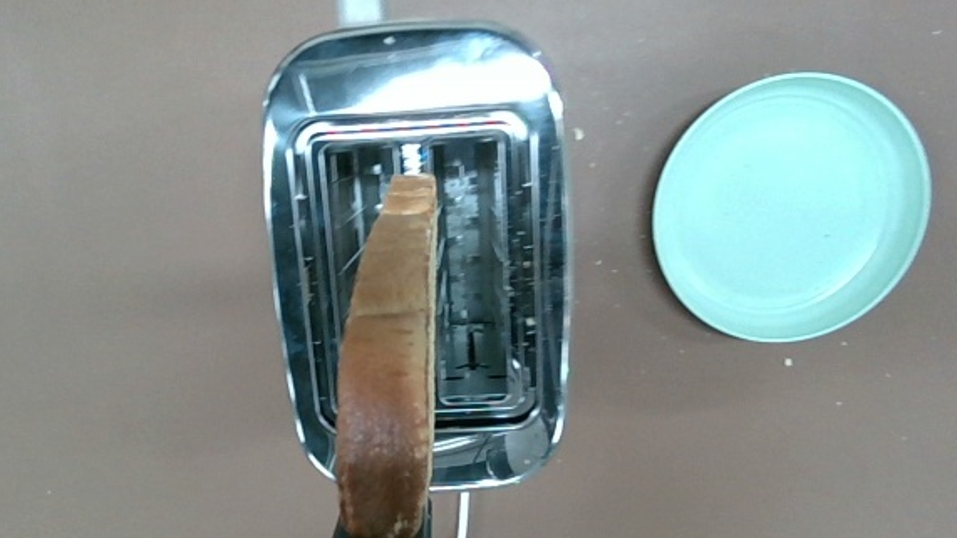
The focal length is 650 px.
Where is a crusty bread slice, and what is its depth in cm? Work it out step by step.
Location: (396, 366)
Edge pixels: (336, 421), (433, 424)
Apparent span = √((433 − 336)² + (424 − 421)²) = 97 px
True span ≈ 2.0 cm
Distance from the camera = focal length × true span ÷ apparent span = 650 × 2.0 ÷ 97 = 13.4 cm
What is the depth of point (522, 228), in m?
0.325
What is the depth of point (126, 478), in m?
0.567
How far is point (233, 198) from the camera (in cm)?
50.7
